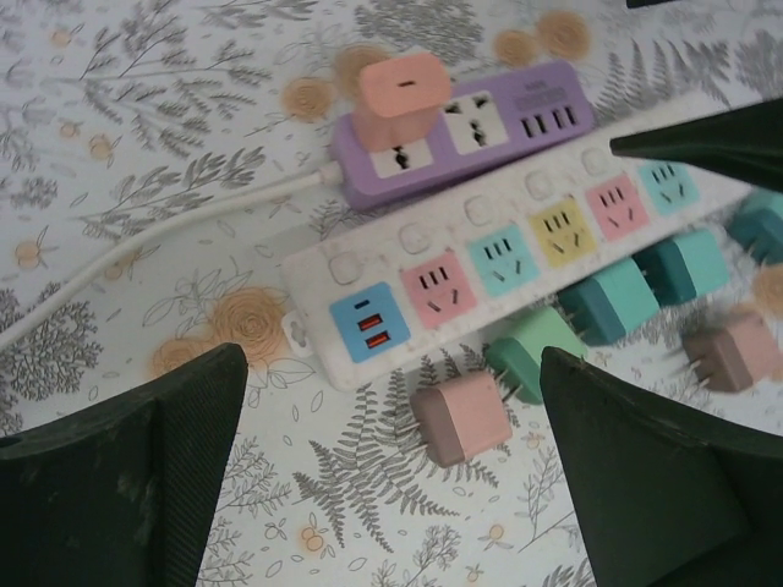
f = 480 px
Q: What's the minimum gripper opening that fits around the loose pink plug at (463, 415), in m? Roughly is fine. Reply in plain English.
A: A grasp on the loose pink plug at (463, 415) requires a jaw opening of about 0.05 metres.
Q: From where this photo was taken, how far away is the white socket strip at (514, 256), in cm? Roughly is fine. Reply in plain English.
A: In camera coordinates, the white socket strip at (514, 256) has a depth of 27 centimetres.
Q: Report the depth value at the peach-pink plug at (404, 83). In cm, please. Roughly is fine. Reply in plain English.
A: The estimated depth of the peach-pink plug at (404, 83) from the camera is 23 centimetres.
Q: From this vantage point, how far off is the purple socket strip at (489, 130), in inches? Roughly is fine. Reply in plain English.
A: Measured from the camera, the purple socket strip at (489, 130) is 11 inches away.
